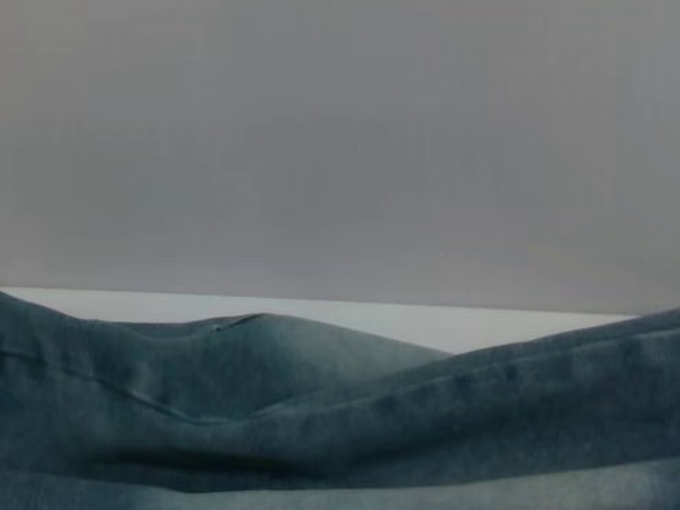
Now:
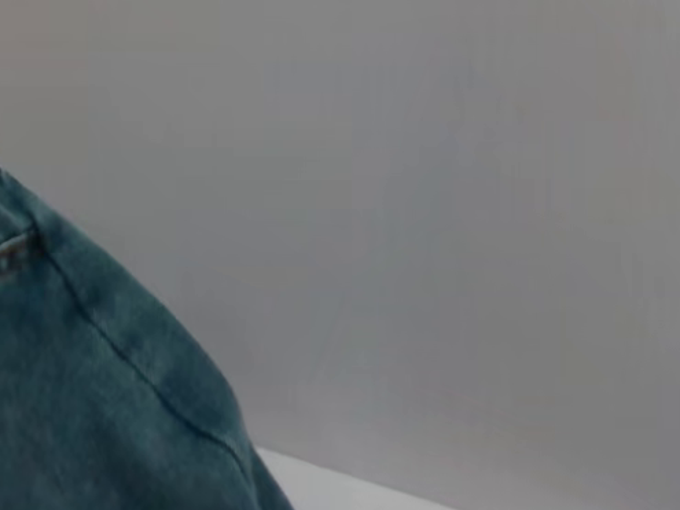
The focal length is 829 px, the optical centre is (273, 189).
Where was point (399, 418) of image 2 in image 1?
[280, 243]
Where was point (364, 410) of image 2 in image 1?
[252, 244]
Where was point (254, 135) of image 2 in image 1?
[76, 32]
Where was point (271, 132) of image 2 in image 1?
[88, 26]
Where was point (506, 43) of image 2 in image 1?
out of view
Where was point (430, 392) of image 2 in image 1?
[296, 215]
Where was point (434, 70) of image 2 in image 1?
out of view
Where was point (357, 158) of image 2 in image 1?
[165, 30]
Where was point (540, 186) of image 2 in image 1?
[317, 13]
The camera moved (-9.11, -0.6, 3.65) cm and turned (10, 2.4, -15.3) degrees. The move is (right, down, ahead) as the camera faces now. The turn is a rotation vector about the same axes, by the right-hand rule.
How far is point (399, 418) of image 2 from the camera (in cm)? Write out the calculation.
Match in image 1: (280, 243)
Lens distortion: small
Corrected for the turn = (280, 243) rotated by (-10, -2.4, 15.3) degrees = (211, 385)
Shift in x = 211 − 399 = -188 px
Pixels from centre = 211 − 273 = -62 px
Depth = (focal length × move right − pixels from centre × move ahead) / shift = (829 × (-9.11) − (-62) × 3.65) / (-188) = (-7552.19 − (-226.3)) / (-188) = -7325.89 / (-188) = 39.0 cm
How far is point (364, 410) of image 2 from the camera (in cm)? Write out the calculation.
Match in image 1: (252, 244)
Lens distortion: small
Corrected for the turn = (252, 244) rotated by (-10, -2.4, 15.3) degrees = (183, 379)
Shift in x = 183 − 364 = -181 px
Pixels from centre = 183 − 273 = -90 px
Depth = (focal length × move right − pixels from centre × move ahead) / shift = (829 × (-9.11) − (-90) × 3.65) / (-181) = (-7552.19 − (-328.5)) / (-181) = -7223.69 / (-181) = 39.9 cm
